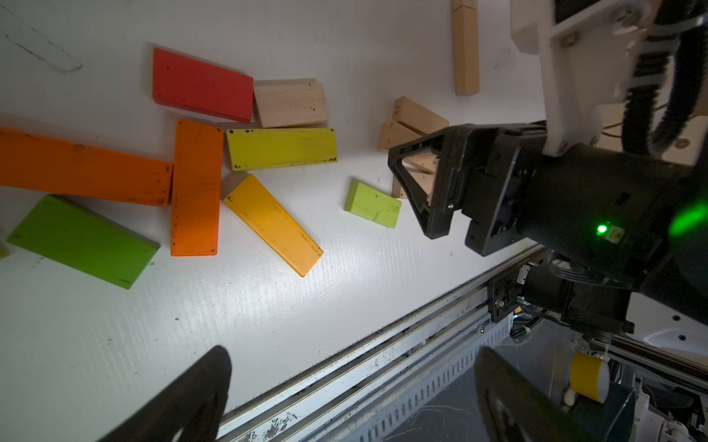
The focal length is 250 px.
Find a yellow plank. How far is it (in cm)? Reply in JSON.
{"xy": [259, 148], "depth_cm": 19.2}
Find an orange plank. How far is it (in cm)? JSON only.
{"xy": [141, 185], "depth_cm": 15.8}
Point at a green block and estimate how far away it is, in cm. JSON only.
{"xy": [67, 234], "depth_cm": 14.4}
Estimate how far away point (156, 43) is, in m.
0.17
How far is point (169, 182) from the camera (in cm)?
16.5
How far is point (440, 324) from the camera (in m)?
0.34
